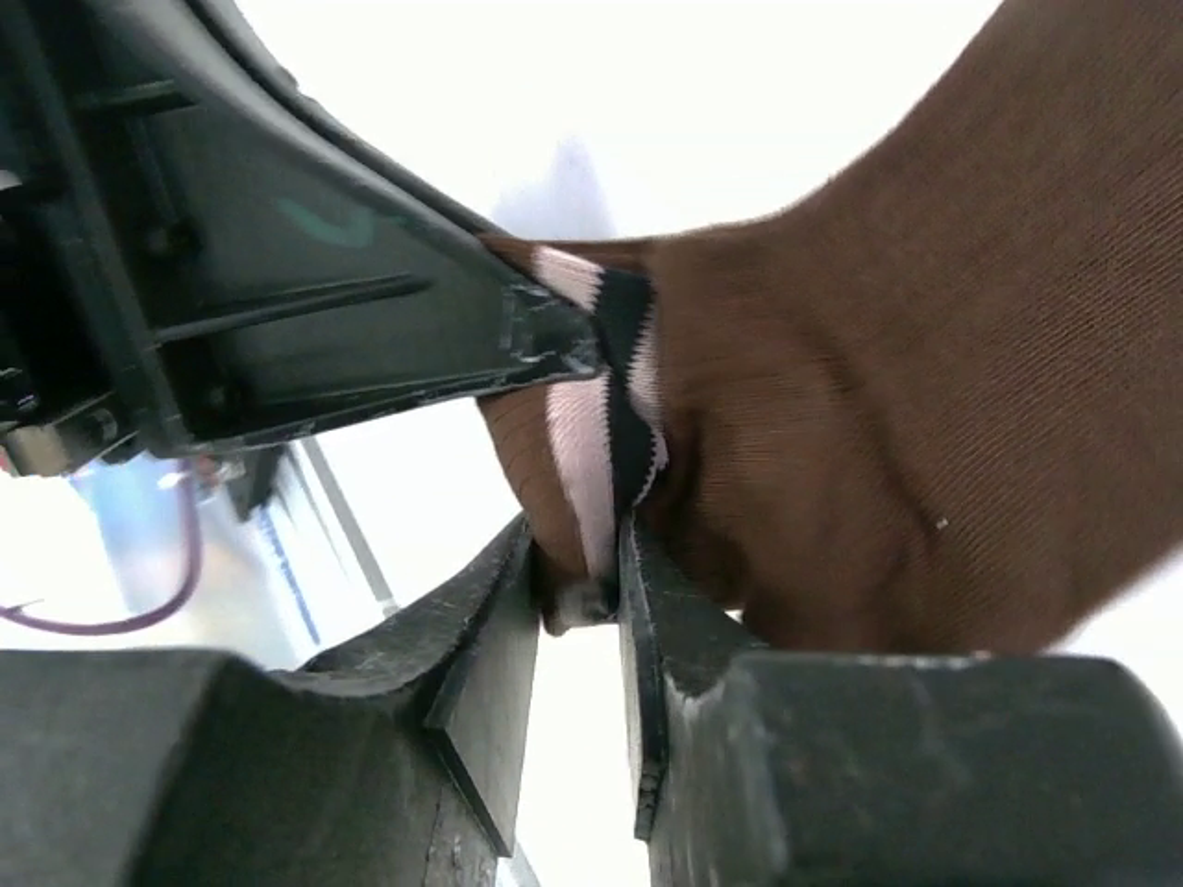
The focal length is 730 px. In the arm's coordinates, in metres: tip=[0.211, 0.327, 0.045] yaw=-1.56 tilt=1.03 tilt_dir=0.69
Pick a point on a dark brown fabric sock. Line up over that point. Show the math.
Dark brown fabric sock: pixel (921, 364)
Going straight down, the gripper lands at: (580, 529)
Offset right in the picture ≈ 0.056 m
Offset up in the picture ≈ 0.034 m
Picture right, in the arm's axes = (cos(yaw), sin(yaw)) = (cos(-1.56), sin(-1.56)) = (0.011, -1.000)
Picture up, in the arm's axes = (-sin(yaw), cos(yaw)) = (1.000, 0.011)
Move = offset right * picture right + offset up * picture up = 0.056 * (0.011, -1.000) + 0.034 * (1.000, 0.011) = (0.035, -0.056) m
Goal = tip + move = (0.211, 0.327) + (0.035, -0.056) = (0.246, 0.271) m
Distance to move = sqrt(0.035^2 + (-0.056)^2) = 0.066 m
Lined up already (within 0.02 m)? 0.066 >= 0.02, so no
